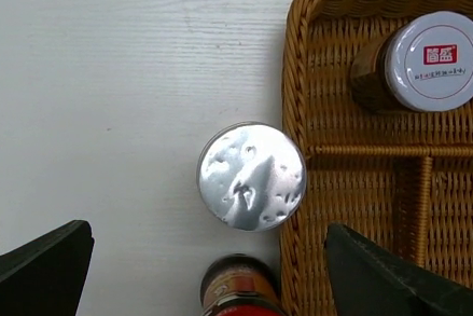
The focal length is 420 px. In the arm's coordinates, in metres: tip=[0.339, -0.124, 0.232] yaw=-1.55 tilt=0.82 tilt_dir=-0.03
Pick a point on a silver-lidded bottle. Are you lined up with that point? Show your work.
Silver-lidded bottle: pixel (250, 177)
Where the gripper would land if it went straight down: (205, 208)
Offset right in the image ≈ 0.023 m
Offset up in the image ≈ 0.017 m
Image right, in the arm's axes = (cos(yaw), sin(yaw)) = (cos(-1.55), sin(-1.55)) = (0.021, -1.000)
Image up, in the arm's axes = (-sin(yaw), cos(yaw)) = (1.000, 0.021)
Move = offset right × image right + offset up × image up = 0.023 × (0.021, -1.000) + 0.017 × (1.000, 0.021) = (0.017, -0.023) m
New position = tip + move = (0.339, -0.124) + (0.017, -0.023) = (0.356, -0.147) m
Distance to move = √(0.017² + (-0.023)²) = 0.029 m
Lined up (within 0.02 m)? 0.029 ≥ 0.02, so no
